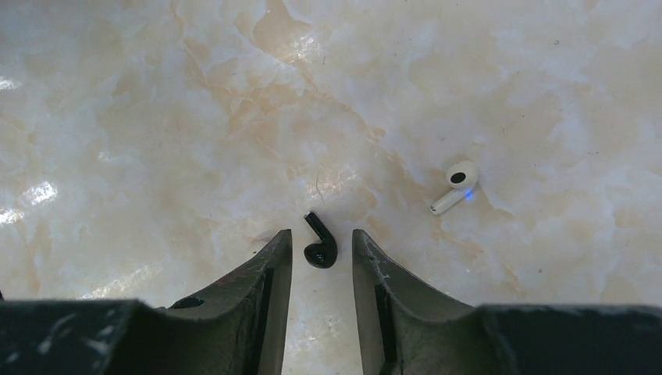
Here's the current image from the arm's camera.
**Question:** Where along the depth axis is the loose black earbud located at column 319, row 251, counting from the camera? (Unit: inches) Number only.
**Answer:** 7.4

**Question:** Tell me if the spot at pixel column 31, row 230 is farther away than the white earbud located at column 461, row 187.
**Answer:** Yes.

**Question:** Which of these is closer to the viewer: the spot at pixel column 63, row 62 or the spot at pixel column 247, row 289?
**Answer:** spot at pixel column 247, row 289

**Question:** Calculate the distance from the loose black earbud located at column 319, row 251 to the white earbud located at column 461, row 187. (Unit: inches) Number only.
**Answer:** 3.2

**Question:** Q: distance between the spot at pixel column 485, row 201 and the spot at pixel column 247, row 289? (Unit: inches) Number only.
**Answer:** 5.5

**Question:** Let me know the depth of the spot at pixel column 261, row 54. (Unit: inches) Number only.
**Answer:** 7.5

